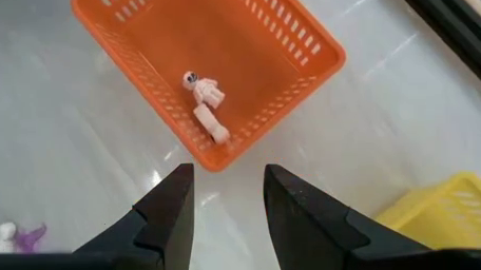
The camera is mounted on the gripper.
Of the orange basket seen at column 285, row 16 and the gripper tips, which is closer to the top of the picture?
The orange basket seen at column 285, row 16 is closer to the top edge than the gripper tips.
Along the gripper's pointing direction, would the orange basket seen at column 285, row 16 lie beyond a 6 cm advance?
yes
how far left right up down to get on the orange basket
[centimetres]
4.3 cm right and 4.3 cm up should do it.
